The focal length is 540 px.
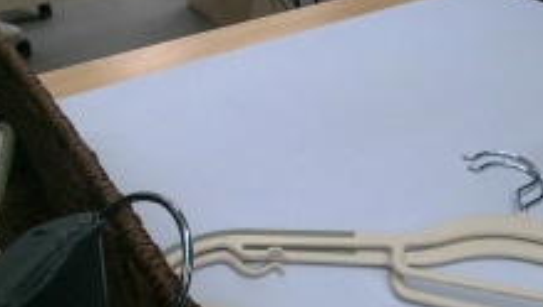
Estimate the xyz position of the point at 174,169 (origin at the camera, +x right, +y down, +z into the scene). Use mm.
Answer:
(-68, 12, 378)

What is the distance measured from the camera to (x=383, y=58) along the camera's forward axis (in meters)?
0.53

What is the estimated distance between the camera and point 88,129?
418 mm

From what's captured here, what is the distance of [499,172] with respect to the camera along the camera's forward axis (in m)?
0.38

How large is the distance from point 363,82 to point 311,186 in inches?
6.25

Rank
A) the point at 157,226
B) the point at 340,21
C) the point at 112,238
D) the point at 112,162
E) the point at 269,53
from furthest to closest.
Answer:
the point at 340,21, the point at 269,53, the point at 112,162, the point at 157,226, the point at 112,238

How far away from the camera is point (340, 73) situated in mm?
502

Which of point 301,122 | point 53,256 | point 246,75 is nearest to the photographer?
point 53,256

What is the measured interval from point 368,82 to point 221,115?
0.14m

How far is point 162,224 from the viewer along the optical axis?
1.088ft

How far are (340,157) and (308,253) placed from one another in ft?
0.34

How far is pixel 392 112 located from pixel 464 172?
0.09 m

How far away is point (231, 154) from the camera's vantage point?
394 mm

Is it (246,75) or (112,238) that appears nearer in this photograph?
(112,238)

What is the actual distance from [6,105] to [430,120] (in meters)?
0.31

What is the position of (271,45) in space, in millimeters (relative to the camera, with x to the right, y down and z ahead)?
(0, -106, 548)

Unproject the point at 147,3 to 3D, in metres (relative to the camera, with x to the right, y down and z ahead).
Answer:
(-0.515, -0.617, 2.309)

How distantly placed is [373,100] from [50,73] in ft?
1.02

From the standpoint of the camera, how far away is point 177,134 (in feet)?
1.35

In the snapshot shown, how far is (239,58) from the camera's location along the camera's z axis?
523 millimetres

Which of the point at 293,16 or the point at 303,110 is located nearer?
the point at 303,110

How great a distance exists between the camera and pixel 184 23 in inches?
85.03
